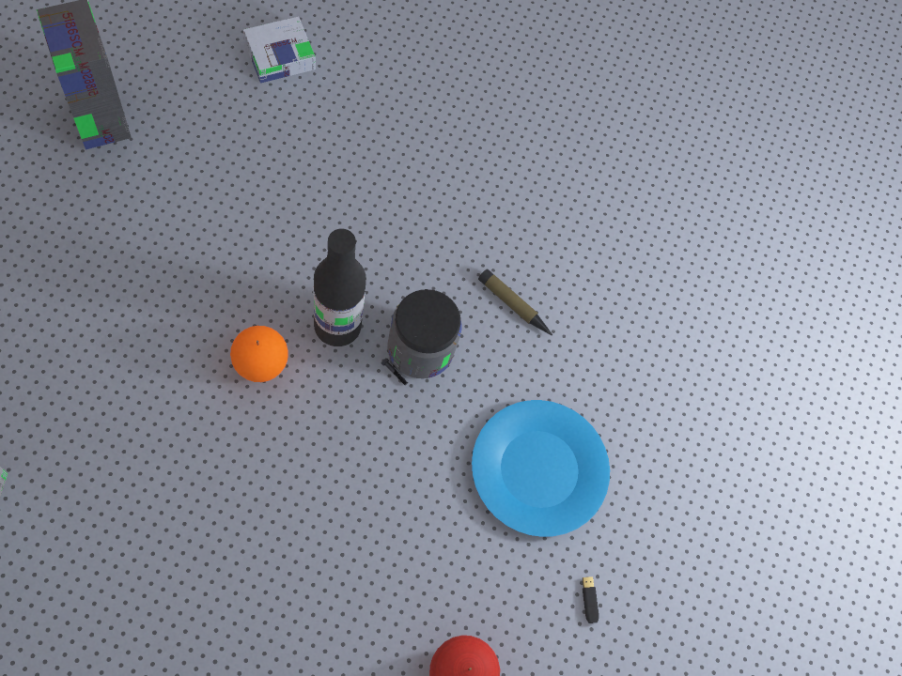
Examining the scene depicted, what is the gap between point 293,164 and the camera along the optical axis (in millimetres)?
1387

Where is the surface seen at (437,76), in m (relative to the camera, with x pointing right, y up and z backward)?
(-0.019, 0.372, -1.469)

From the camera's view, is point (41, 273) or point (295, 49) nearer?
point (41, 273)

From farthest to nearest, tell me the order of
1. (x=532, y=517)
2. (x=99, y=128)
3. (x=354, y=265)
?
1. (x=99, y=128)
2. (x=532, y=517)
3. (x=354, y=265)

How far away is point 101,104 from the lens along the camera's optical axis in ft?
4.223

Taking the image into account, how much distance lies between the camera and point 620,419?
1.307m

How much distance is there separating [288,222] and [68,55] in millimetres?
329

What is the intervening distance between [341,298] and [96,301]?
1.106 feet

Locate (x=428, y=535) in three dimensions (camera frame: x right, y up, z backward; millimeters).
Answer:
(-26, -234, -1223)

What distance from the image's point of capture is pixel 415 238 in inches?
53.87

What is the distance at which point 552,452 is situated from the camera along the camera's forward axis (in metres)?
1.276

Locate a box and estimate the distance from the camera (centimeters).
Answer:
[84, 72], 122.2 centimeters

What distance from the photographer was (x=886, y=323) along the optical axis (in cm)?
140.6

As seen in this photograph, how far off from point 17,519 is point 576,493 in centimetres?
65.1

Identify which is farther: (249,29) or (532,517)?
(249,29)

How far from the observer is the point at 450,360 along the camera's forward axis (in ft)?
4.196

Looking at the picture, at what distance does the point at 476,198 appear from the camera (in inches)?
55.19

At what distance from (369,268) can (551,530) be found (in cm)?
40.8
